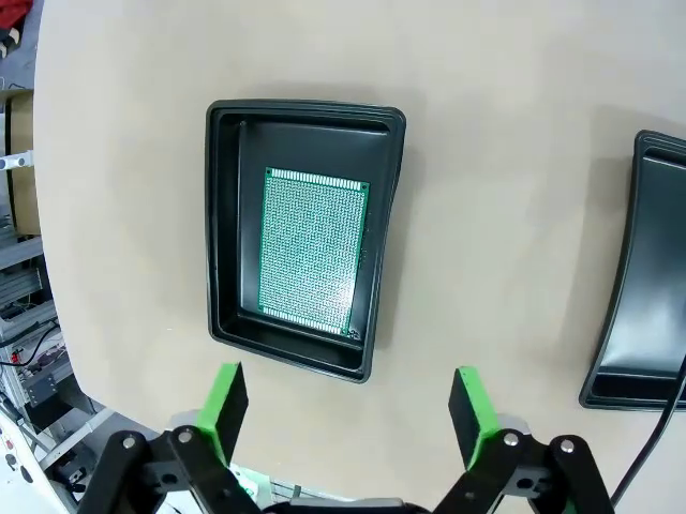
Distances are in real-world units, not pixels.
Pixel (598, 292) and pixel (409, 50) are 21.1 centimetres apart.
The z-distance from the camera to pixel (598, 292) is 23.0 centimetres.
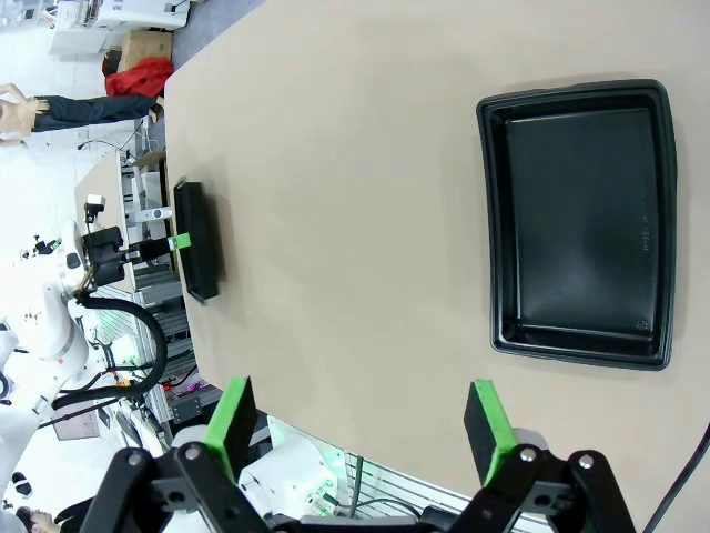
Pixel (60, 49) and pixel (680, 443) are 355.2 centimetres apart.
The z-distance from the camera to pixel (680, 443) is 22.0 centimetres.
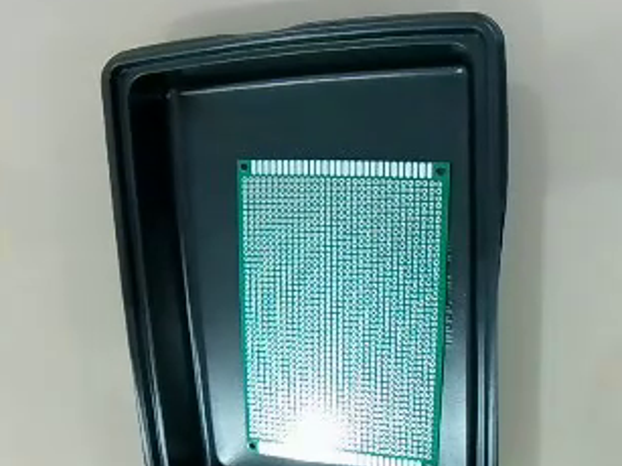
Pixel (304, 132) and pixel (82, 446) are 18.2 centimetres apart.
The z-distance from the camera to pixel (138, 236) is 26.3 centimetres.
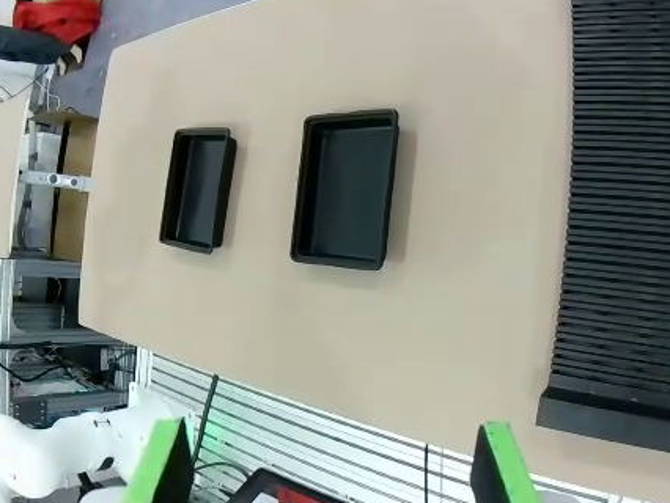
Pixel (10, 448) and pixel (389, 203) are 73.9 centimetres apart.
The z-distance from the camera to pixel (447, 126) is 63.5 centimetres.
